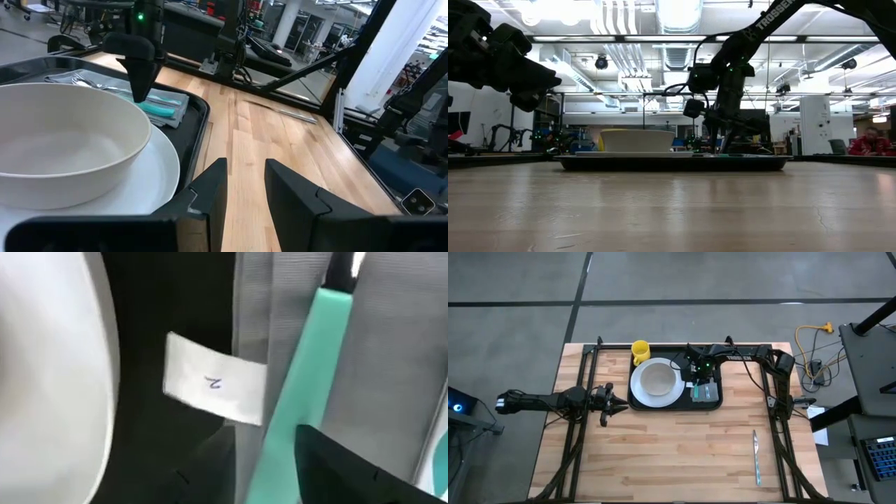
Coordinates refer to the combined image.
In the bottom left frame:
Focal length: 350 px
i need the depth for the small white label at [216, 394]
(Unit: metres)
roughly 0.121 m
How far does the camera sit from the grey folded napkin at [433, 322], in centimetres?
roughly 10.2 cm
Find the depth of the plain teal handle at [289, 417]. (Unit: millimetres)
roughly 114 mm
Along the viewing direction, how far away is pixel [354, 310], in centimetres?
roughly 10.5 cm
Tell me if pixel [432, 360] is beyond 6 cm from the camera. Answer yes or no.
yes
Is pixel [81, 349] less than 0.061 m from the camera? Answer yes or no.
no
